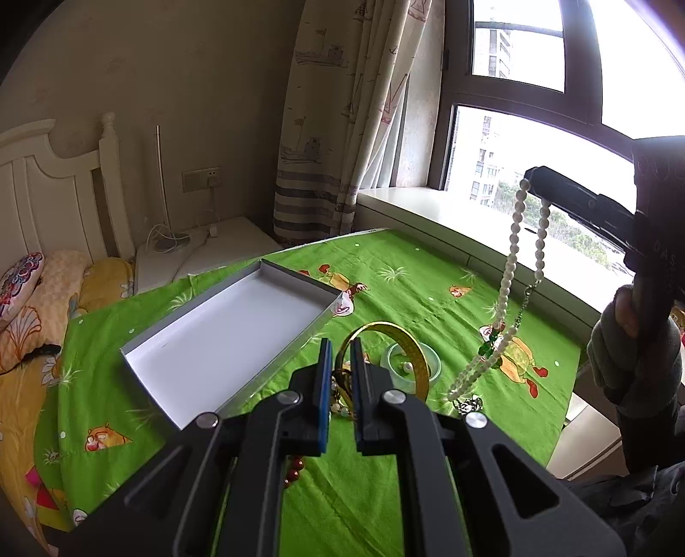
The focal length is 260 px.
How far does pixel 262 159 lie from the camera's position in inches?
40.84

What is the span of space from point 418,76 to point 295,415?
3.377 ft

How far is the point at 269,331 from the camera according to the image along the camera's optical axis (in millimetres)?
348

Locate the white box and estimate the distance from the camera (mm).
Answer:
[223,339], 324 mm

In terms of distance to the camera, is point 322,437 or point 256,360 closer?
point 322,437

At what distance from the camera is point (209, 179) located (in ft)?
3.07

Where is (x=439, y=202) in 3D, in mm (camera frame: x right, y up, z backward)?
(325, 265, -807)

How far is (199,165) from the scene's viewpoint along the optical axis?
876 millimetres

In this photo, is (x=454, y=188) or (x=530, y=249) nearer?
(x=530, y=249)

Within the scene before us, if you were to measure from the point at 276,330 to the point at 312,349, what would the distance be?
2.33 inches

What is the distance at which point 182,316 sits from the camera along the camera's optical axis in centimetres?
32.7

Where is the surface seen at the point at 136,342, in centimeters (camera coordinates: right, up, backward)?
(-26.8, -7.9, -26.2)

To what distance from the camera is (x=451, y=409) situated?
0.863ft

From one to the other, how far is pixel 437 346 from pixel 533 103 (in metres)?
0.88

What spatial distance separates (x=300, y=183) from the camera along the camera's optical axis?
87.0 cm

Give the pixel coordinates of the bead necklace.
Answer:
(510,274)

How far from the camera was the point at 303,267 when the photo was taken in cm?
49.9

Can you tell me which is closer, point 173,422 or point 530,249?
point 173,422

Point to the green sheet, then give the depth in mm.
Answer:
(428, 274), 520 mm

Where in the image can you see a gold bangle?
(396, 349)

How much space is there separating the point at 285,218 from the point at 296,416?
907 mm
